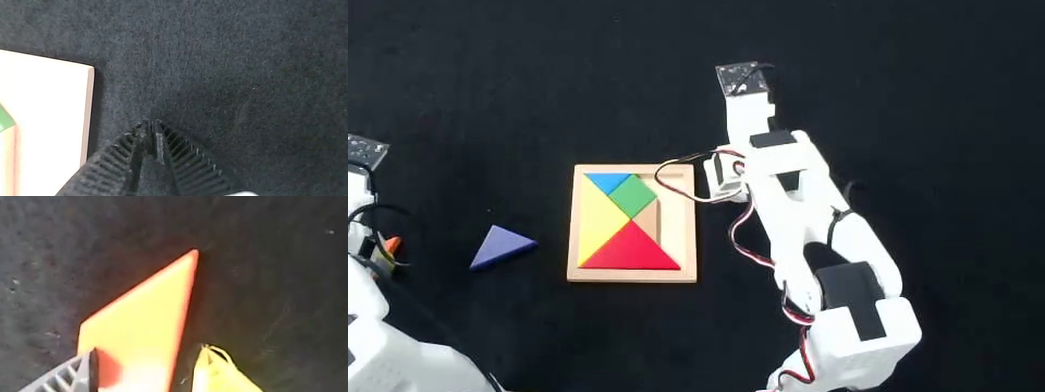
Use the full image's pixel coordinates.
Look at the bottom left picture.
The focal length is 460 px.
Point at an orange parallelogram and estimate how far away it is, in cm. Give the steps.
Location: (144, 334)
Opposite edges: (78, 348), (175, 369)
Apparent size = sqrt((175 - 78)^2 + (369 - 348)^2) = 99 px
Actual size: about 2.8 cm
Distance from the camera = focal length * actual size / apparent size = 460 * 2.8 / 99 = 13.0 cm
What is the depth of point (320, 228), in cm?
11.0
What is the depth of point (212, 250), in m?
0.12
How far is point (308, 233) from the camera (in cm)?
11.1
